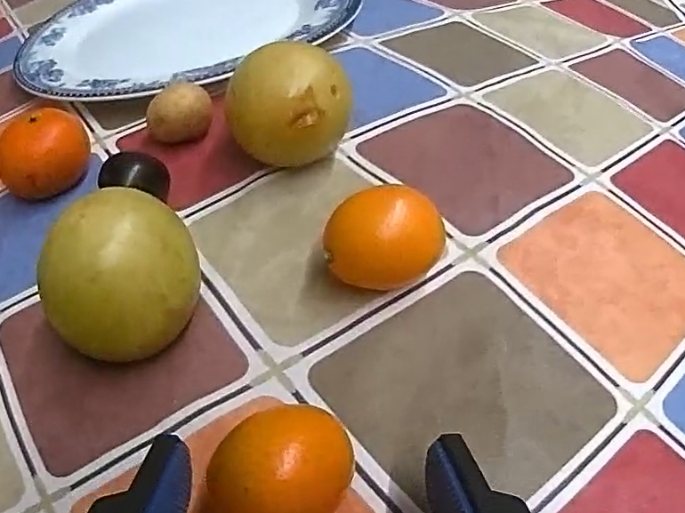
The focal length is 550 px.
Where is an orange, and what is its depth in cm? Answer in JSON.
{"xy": [278, 475], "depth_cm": 10.9}
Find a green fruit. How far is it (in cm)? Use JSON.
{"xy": [119, 267], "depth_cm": 13.4}
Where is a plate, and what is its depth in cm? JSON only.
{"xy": [183, 21], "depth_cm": 30.7}
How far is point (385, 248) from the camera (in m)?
0.152
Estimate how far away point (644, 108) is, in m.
0.238
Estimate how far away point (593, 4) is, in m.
0.332
